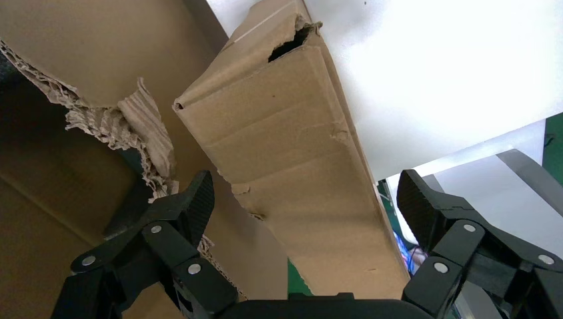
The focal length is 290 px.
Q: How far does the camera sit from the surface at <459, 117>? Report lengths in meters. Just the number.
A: 0.398
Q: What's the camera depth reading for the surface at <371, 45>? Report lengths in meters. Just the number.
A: 0.335
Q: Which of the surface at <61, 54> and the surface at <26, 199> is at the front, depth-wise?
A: surface at <61, 54>
